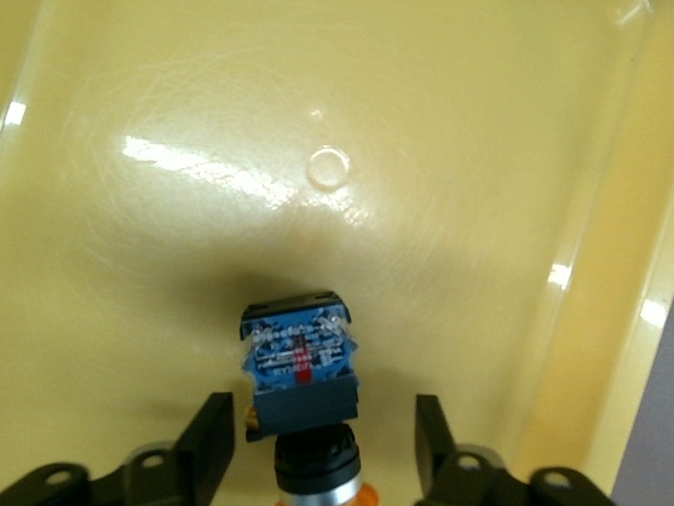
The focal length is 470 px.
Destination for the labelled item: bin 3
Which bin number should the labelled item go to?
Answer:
The labelled item should go to bin 3.
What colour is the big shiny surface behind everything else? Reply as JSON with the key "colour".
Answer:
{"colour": "yellow"}
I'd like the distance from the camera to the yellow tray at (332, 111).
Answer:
6.8 inches
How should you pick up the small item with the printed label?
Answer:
Gently, gripping it by its sides.
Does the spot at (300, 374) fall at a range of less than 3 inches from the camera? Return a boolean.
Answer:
false
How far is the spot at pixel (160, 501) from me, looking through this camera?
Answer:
3.8 inches
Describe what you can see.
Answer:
I'm looking down at a shiny, scratched plastic tray with light reflecting off it. Near the bottom is a small item with a printed blue label, with a black and silver round part below it. Black gripper fingers show on either side of it.
